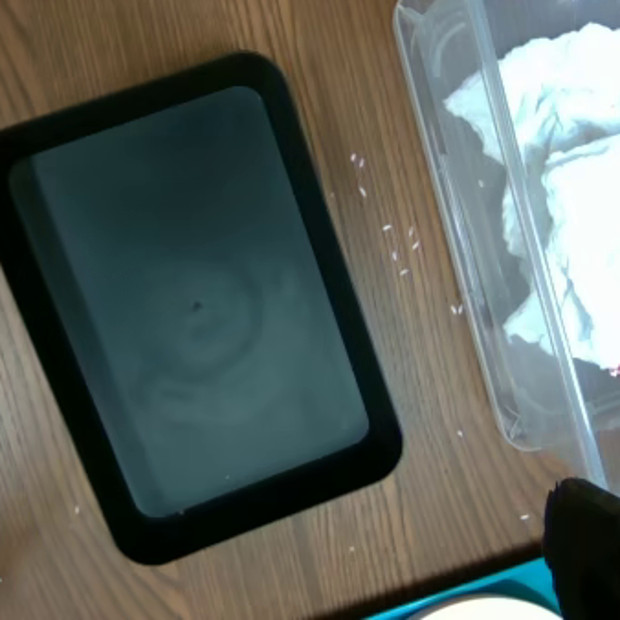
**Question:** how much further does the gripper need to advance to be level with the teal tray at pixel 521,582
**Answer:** Approximately 222 mm.

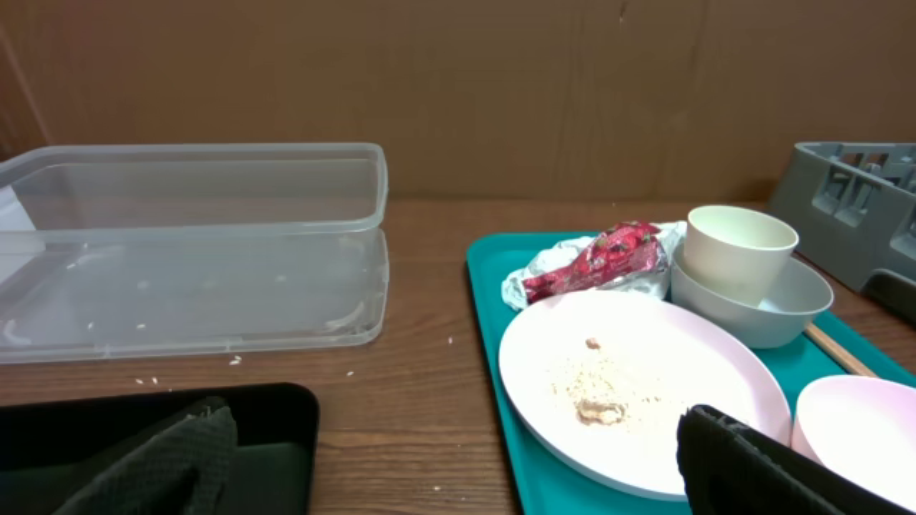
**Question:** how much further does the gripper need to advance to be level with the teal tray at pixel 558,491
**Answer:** Approximately 107 mm.

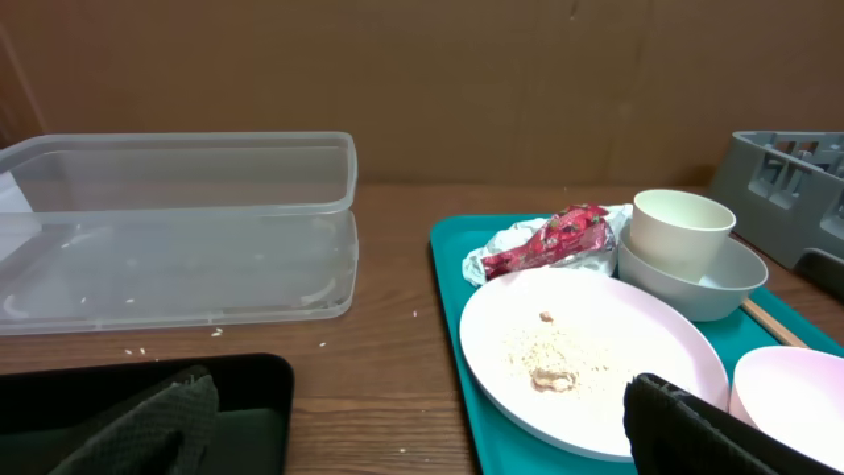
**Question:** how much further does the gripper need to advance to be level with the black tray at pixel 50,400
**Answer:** Approximately 114 mm.

